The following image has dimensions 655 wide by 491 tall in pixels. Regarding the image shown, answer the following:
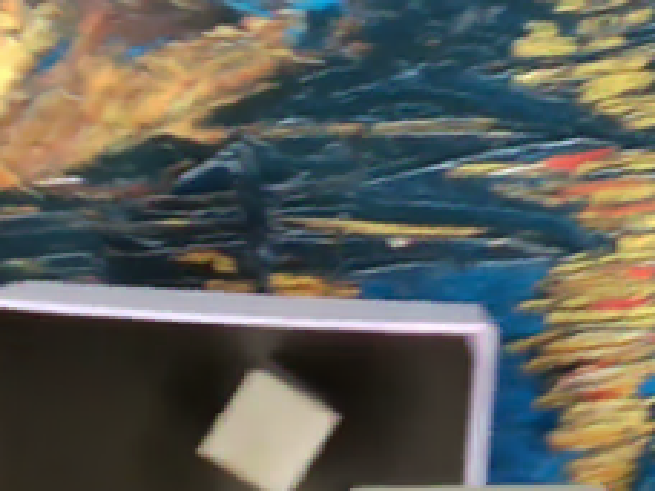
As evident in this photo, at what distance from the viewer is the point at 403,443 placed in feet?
1.391

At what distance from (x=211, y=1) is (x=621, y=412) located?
0.190 meters

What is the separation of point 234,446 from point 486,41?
153 millimetres

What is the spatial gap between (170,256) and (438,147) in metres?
0.094

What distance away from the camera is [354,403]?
16.71 inches

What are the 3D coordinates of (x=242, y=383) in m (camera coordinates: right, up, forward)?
(-0.027, -0.045, 0.427)

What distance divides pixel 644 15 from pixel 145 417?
208mm

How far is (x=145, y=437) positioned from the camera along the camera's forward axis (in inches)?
16.82

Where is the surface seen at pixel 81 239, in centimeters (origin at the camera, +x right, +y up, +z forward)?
(-7.9, 0.2, 43.4)

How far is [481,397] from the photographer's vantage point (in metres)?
0.369

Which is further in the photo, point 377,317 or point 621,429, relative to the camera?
point 621,429

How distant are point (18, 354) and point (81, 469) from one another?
4.3cm

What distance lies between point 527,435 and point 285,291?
0.093 meters

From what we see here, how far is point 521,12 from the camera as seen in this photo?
1.385 feet

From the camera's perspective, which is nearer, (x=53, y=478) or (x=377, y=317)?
(x=377, y=317)

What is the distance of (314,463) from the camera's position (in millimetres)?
427

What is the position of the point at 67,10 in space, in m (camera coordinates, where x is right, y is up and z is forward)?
(-0.082, 0.075, 0.429)

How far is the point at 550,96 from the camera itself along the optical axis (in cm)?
42.3

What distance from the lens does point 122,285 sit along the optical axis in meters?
0.435

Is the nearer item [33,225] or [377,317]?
[377,317]

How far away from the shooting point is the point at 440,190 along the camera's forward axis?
427 mm
